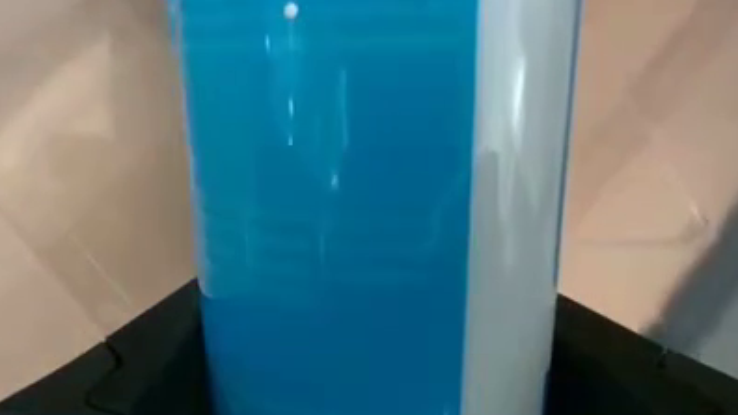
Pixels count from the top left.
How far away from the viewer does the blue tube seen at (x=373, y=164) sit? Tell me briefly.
0.065 m, roughly.
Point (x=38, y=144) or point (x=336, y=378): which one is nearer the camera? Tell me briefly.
Looks like point (x=336, y=378).
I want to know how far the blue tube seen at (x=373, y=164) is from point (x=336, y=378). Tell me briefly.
Roughly 0.026 m in a straight line.
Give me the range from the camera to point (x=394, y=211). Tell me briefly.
Maybe 0.066 m.
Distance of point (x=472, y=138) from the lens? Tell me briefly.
Point (x=472, y=138) sits about 0.065 m away.
